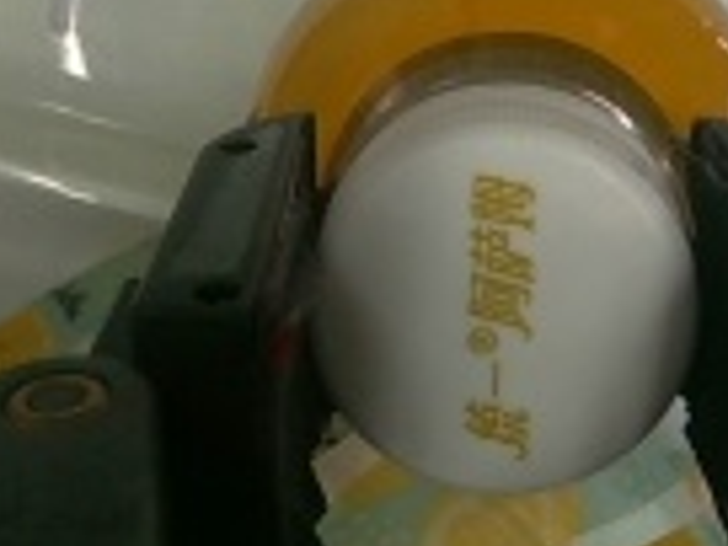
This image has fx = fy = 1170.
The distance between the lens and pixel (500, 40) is 11.2cm.
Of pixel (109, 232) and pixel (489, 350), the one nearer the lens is pixel (489, 350).
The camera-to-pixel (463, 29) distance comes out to 11.7cm.
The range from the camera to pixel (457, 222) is 9.3cm.
